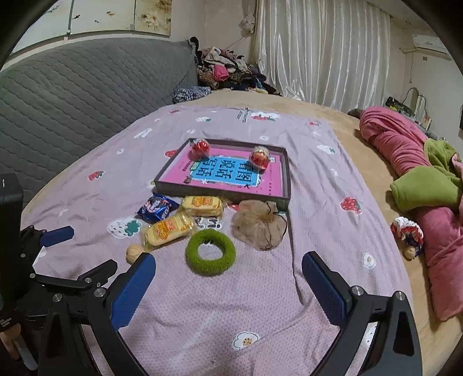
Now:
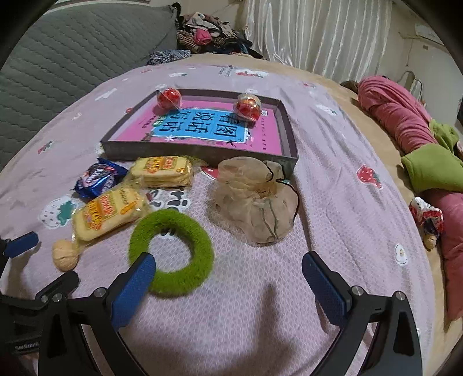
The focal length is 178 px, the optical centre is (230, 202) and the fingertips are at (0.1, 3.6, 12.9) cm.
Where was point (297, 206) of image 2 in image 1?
[285, 228]
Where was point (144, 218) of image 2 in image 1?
[195, 234]
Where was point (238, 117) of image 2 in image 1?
[252, 165]
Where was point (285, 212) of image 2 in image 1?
[277, 231]
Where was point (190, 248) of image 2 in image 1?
[222, 250]
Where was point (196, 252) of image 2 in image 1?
[227, 252]
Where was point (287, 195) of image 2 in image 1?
[279, 222]
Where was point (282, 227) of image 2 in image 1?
[275, 240]
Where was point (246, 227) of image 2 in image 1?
[254, 239]
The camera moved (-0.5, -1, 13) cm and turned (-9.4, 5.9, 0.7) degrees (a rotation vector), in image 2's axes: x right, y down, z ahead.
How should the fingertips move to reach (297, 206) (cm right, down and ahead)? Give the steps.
In image 1: (285, 228)
Lens distortion: small
Without the rotation = (285, 228) rotated by (9.4, -5.9, -0.7) degrees = (265, 198)
Parallax in x = 265 − 297 = -32 px
Pixels from centre = 265 − 230 = 35 px
Depth = (focal length × move right − pixels from centre × move ahead) / parallax = (178 × (-0.5) − 35 × 13) / (-32) = (-89 − 455) / (-32) = -544 / (-32) = 17.0 cm
Right of the camera ≈ 6.8 cm
Down from the camera ≈ 0.4 cm
Offset = (right, down, depth) − fingertips = (6.8, 0.4, 17.0) − (0.1, 3.6, 12.9) = (6.7, -3.2, 4.1) cm
Would closing now pinch that exact spot? no
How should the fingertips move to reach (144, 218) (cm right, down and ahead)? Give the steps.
In image 1: (195, 234)
Lens distortion: too large to triangulate
Depth ≈ 15.1 cm
Right of the camera ≈ -7.9 cm
Down from the camera ≈ 1.5 cm
Offset = (right, down, depth) − fingertips = (-7.9, 1.5, 15.1) − (0.1, 3.6, 12.9) = (-8.0, -2.1, 2.2) cm
Would closing now pinch that exact spot? no
